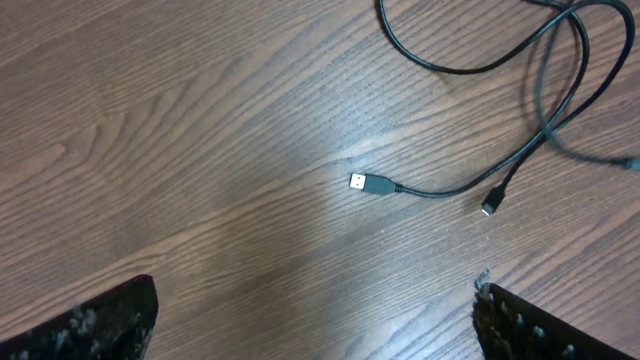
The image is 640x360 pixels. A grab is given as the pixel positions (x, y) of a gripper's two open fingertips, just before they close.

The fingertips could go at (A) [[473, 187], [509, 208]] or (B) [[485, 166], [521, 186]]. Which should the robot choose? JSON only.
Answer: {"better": "A", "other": "slips"}

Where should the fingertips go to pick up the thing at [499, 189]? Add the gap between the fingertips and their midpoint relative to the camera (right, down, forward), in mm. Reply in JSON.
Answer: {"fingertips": [[478, 185], [507, 206]], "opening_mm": 34, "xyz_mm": [159, 14, 299]}

